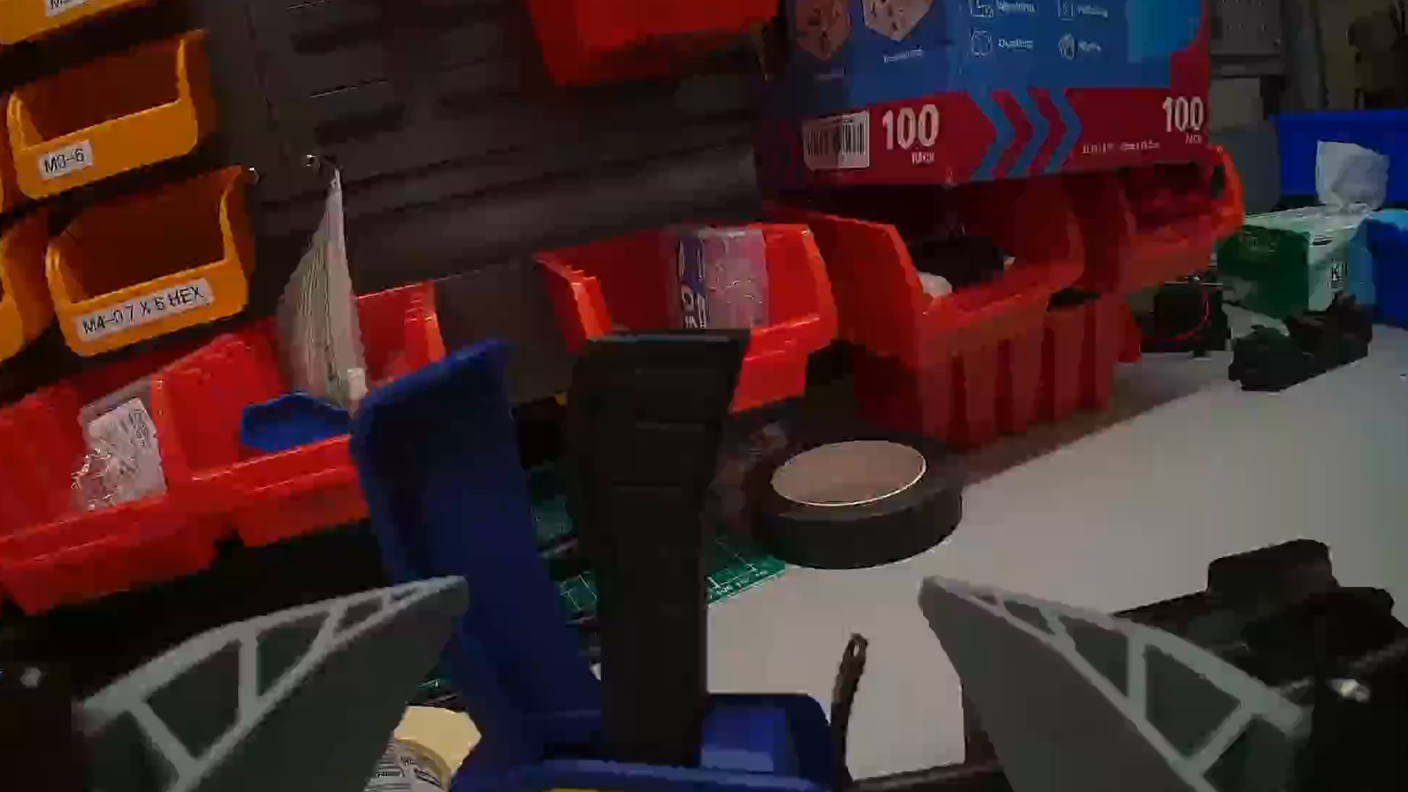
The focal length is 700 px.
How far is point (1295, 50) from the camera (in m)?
0.619
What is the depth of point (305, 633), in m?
0.080
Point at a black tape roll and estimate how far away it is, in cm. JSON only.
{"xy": [830, 508], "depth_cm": 32.6}
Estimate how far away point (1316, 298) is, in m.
0.480
